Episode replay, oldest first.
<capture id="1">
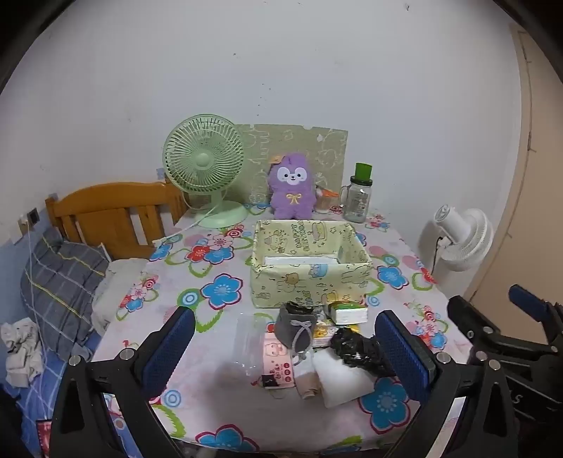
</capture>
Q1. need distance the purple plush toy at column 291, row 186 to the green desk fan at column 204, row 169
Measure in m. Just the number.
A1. 0.266

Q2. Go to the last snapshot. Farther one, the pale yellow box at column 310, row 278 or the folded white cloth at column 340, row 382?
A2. pale yellow box

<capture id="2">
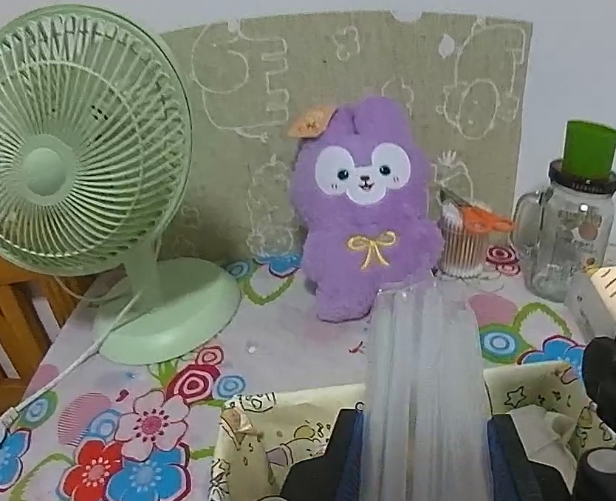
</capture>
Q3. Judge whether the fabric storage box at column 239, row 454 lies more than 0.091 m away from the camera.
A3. yes

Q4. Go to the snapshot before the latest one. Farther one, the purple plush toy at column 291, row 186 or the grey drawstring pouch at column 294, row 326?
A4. purple plush toy

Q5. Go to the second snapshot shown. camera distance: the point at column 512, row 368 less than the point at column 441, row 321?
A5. no

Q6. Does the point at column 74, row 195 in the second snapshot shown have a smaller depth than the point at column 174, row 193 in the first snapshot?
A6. yes

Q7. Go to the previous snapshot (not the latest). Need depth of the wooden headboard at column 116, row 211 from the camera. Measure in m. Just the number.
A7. 0.717

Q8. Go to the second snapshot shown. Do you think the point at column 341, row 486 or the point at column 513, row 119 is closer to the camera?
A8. point at column 341, row 486

